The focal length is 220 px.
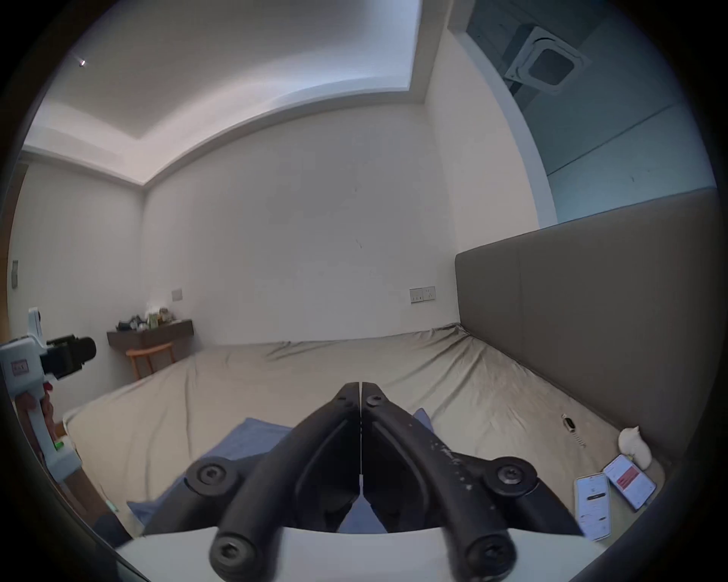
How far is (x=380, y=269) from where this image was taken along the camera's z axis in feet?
4.750

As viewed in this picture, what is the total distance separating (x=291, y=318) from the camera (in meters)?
1.507

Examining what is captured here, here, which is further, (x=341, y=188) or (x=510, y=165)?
(x=341, y=188)

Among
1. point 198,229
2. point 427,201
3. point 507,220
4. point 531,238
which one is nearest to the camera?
point 531,238

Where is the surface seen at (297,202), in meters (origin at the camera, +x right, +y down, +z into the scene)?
(-0.493, -0.657, 1.450)

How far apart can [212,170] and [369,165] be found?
57.78 inches

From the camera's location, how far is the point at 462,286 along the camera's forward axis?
127.3cm

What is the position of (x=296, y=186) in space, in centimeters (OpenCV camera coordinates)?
(-51.2, -79.3, 144.3)

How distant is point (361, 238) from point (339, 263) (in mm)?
228

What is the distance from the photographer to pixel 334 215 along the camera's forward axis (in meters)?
1.443

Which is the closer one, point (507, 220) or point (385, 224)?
point (507, 220)

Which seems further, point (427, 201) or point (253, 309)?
point (253, 309)

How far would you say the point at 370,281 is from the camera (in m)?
1.457

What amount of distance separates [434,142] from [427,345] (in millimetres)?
1488

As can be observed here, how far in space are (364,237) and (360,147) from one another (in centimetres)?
72.4

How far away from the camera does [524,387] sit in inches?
20.86

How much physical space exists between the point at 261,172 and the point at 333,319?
1.328m

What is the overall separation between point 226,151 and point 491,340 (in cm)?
250.9

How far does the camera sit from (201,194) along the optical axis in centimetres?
148.7

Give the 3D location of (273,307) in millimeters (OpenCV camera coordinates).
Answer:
(-676, 117, 1510)

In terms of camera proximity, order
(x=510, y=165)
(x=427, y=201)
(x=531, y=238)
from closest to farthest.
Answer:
(x=531, y=238) → (x=510, y=165) → (x=427, y=201)

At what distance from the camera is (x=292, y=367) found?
1031mm

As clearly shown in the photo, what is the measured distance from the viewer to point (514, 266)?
2.211 feet
